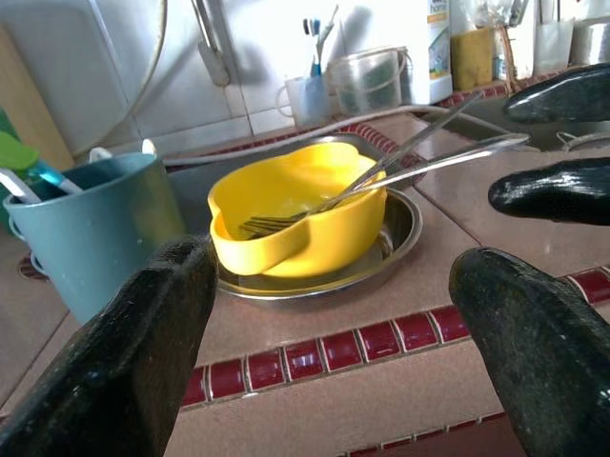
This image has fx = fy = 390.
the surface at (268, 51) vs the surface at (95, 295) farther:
the surface at (268, 51)
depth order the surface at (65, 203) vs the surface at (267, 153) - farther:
the surface at (267, 153)
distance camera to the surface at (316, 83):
24.4 in
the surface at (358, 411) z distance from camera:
8.1 in
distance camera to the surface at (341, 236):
8.1 in
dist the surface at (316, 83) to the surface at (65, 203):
19.9 in
